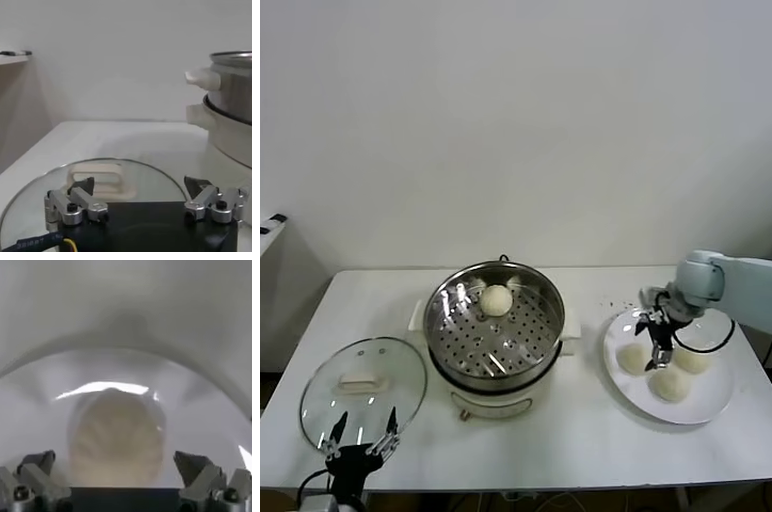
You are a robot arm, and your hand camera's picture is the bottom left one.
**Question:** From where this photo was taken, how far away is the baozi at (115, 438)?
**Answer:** About 27.8 cm

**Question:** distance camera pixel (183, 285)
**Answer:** About 30.3 cm

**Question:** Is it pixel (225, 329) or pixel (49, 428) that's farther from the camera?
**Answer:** Pixel (225, 329)

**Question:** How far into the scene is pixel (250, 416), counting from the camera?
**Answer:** About 30.9 cm

